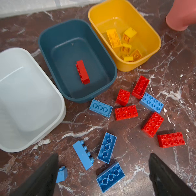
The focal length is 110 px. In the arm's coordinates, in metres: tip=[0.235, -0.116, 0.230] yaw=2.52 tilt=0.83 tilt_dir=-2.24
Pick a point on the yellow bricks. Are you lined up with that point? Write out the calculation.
Yellow bricks: pixel (114, 37)
Where the gripper would land if it went straight down: (98, 148)
Error right in the picture ≈ 0.048 m
Error up in the picture ≈ 0.304 m
Picture right, in the arm's axes = (cos(yaw), sin(yaw)) = (cos(2.52), sin(2.52)) = (-0.813, 0.582)
Picture up, in the arm's axes = (-sin(yaw), cos(yaw)) = (-0.582, -0.813)
Move = error right × picture right + error up × picture up = 0.048 × (-0.813, 0.582) + 0.304 × (-0.582, -0.813) = (-0.216, -0.219) m
Target = tip + move = (0.235, -0.116) + (-0.216, -0.219) = (0.019, -0.335) m
Distance to move = √((-0.216)² + (-0.219)²) = 0.308 m
Lined up (within 0.02 m)? 0.308 ≥ 0.02, so no
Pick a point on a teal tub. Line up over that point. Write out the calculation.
Teal tub: pixel (66, 43)
Where the gripper would land if it went straight down: (98, 148)
Error right in the picture ≈ -0.117 m
Error up in the picture ≈ 0.325 m
Picture right, in the arm's axes = (cos(yaw), sin(yaw)) = (cos(2.52), sin(2.52)) = (-0.813, 0.582)
Picture up, in the arm's axes = (-sin(yaw), cos(yaw)) = (-0.582, -0.813)
Move = error right × picture right + error up × picture up = -0.117 × (-0.813, 0.582) + 0.325 × (-0.582, -0.813) = (-0.094, -0.332) m
Target = tip + move = (0.235, -0.116) + (-0.094, -0.332) = (0.141, -0.448) m
Distance to move = √((-0.094)² + (-0.332)²) = 0.345 m
Lined up to begin with (within 0.02 m)? 0.345 ≥ 0.02, so no
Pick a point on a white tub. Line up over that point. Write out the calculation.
White tub: pixel (15, 101)
Where the gripper would land if it went straight down: (98, 148)
Error right in the picture ≈ -0.245 m
Error up in the picture ≈ 0.122 m
Picture right, in the arm's axes = (cos(yaw), sin(yaw)) = (cos(2.52), sin(2.52)) = (-0.813, 0.582)
Picture up, in the arm's axes = (-sin(yaw), cos(yaw)) = (-0.582, -0.813)
Move = error right × picture right + error up × picture up = -0.245 × (-0.813, 0.582) + 0.122 × (-0.582, -0.813) = (0.128, -0.242) m
Target = tip + move = (0.235, -0.116) + (0.128, -0.242) = (0.363, -0.358) m
Distance to move = √(0.128² + (-0.242)²) = 0.274 m
Lined up to begin with (within 0.02 m)? 0.274 ≥ 0.02, so no
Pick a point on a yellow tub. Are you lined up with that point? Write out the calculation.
Yellow tub: pixel (151, 33)
Where the gripper would land if it went straight down: (98, 148)
Error right in the picture ≈ 0.172 m
Error up in the picture ≈ 0.327 m
Picture right, in the arm's axes = (cos(yaw), sin(yaw)) = (cos(2.52), sin(2.52)) = (-0.813, 0.582)
Picture up, in the arm's axes = (-sin(yaw), cos(yaw)) = (-0.582, -0.813)
Move = error right × picture right + error up × picture up = 0.172 × (-0.813, 0.582) + 0.327 × (-0.582, -0.813) = (-0.330, -0.166) m
Target = tip + move = (0.235, -0.116) + (-0.330, -0.166) = (-0.095, -0.282) m
Distance to move = √((-0.330)² + (-0.166)²) = 0.369 m
Lined up (within 0.02 m)? 0.369 ≥ 0.02, so no
